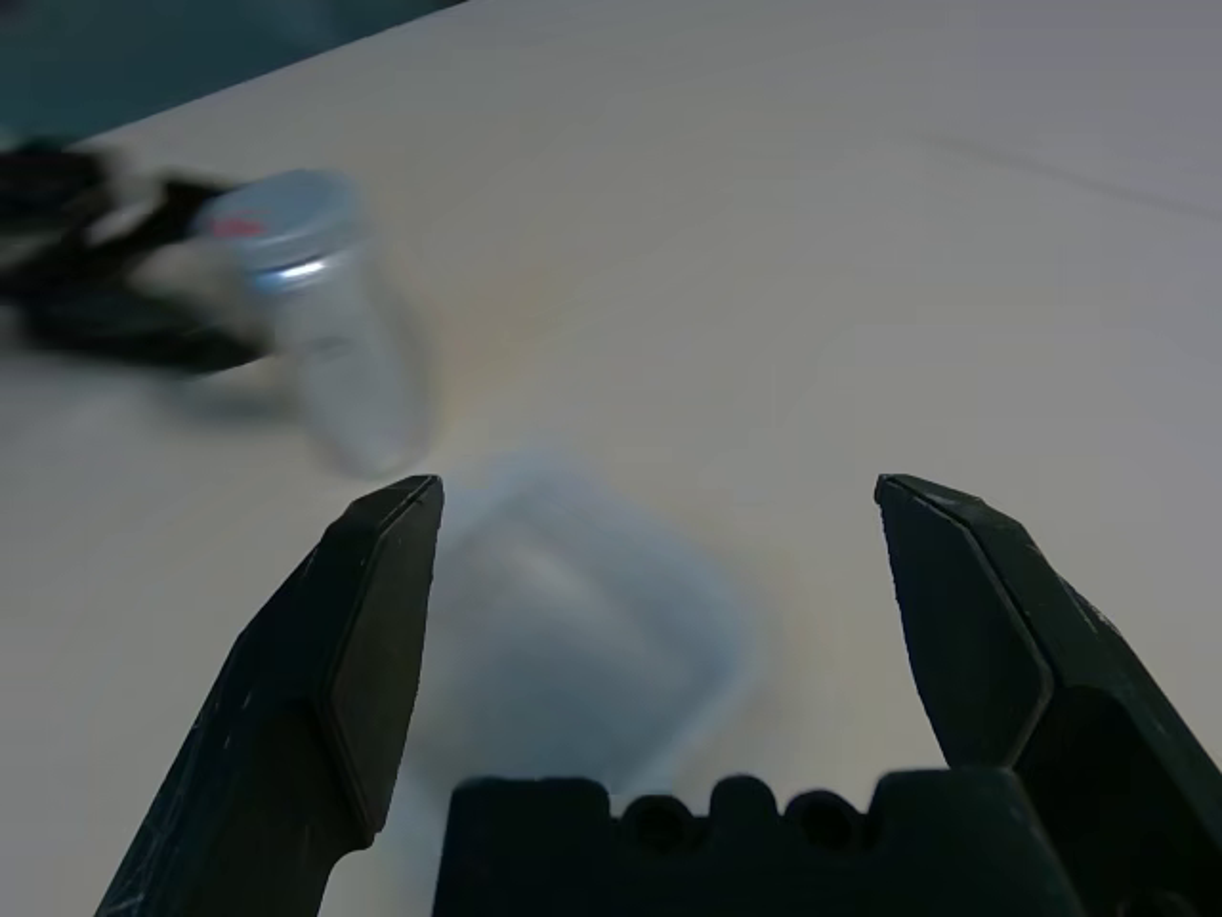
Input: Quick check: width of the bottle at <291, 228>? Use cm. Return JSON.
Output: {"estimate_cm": 4.6}
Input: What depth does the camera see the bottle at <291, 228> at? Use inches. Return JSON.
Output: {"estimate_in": 9.9}
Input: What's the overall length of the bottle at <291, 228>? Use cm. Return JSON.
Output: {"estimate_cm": 12.2}
